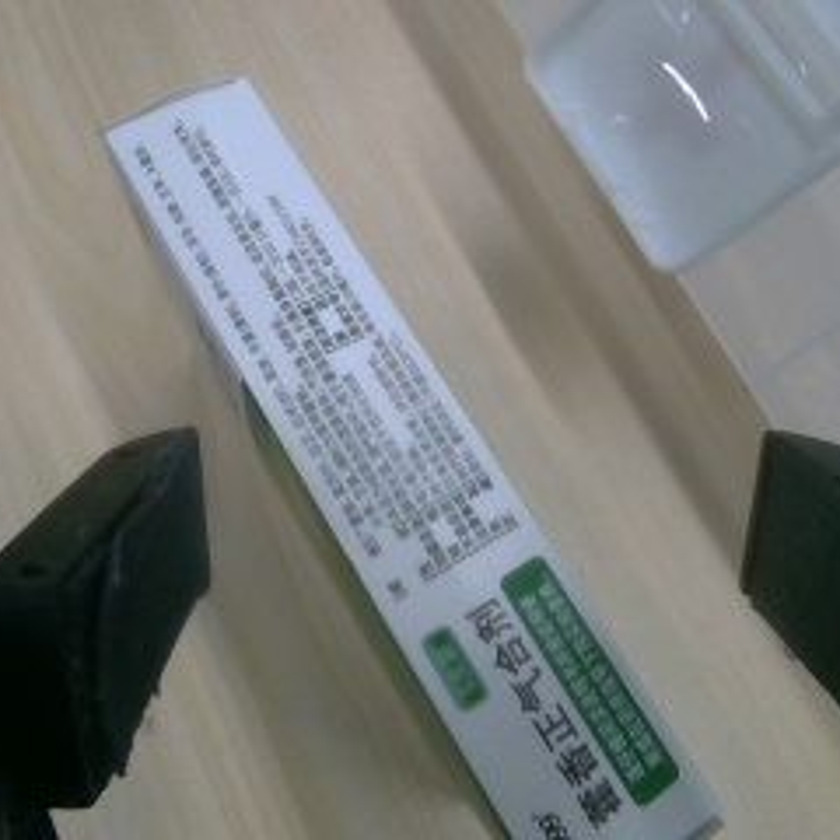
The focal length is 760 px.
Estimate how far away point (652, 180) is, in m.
0.175
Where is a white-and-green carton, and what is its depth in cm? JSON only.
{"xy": [568, 747], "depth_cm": 10.4}
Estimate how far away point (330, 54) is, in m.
0.251
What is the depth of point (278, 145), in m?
0.128
